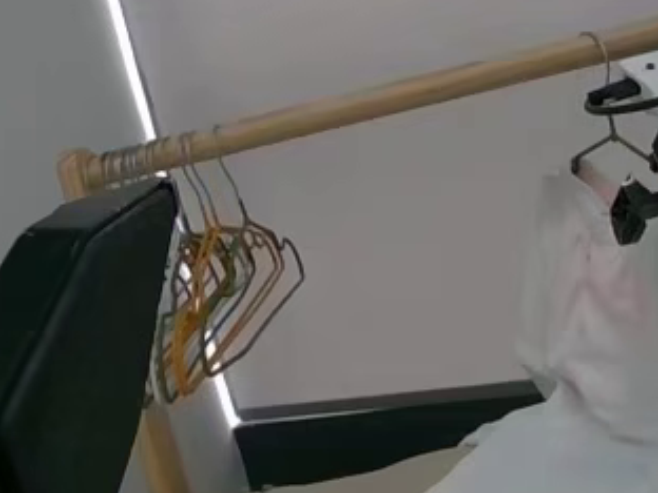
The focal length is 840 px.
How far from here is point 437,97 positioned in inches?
29.81

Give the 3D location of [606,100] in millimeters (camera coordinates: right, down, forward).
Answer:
(188, -100, 547)

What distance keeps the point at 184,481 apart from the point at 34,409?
2.560 feet

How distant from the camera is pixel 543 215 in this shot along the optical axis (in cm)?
77.1

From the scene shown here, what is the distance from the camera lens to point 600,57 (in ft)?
2.147

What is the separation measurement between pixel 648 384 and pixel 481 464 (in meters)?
0.151

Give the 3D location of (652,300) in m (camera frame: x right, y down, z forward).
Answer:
(0.255, 0.042, 0.646)

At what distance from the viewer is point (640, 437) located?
65.6cm

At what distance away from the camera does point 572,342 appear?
70.8 centimetres

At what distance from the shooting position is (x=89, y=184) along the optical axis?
75.9 centimetres

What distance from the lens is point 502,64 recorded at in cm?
72.5

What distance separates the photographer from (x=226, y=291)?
2.553 feet

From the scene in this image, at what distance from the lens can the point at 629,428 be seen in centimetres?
66.4

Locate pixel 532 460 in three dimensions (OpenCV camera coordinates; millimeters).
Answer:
(163, 171, 676)
